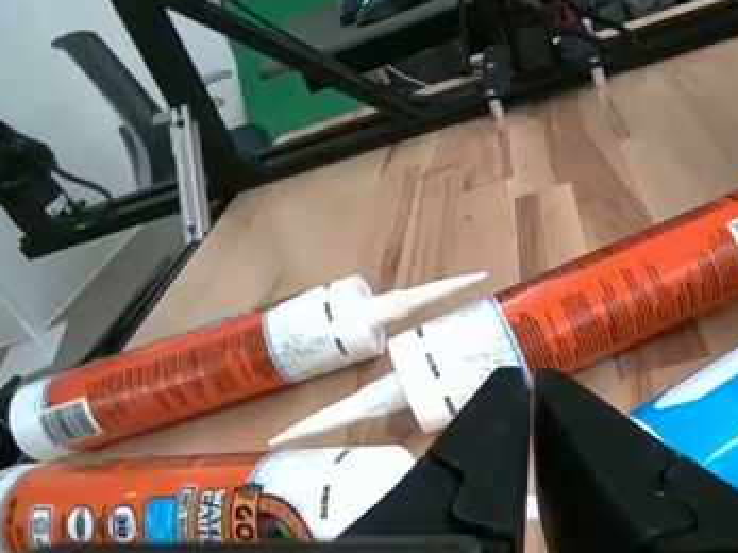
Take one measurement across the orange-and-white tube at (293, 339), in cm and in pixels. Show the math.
Actual span ≈ 29.3 cm
Endpoints: (14, 432), (484, 276)
Span in the image = √((484 - 14)² + (432 - 276)²) = 495 px
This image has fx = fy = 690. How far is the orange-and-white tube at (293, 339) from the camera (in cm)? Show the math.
Distance from the camera = focal length × actual span / span in the image = 690 × 29.3 / 495 = 40.8 cm
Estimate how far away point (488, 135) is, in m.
0.699
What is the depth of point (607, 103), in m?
0.664
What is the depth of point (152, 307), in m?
0.608
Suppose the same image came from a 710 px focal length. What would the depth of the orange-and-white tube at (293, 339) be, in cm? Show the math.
Distance from the camera = focal length × actual span / span in the image = 710 × 29.3 / 495 = 42.0 cm
